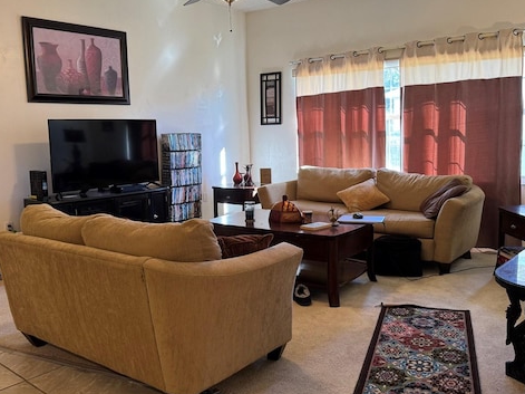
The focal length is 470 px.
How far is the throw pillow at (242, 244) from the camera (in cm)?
249.6
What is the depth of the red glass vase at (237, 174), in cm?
591.4
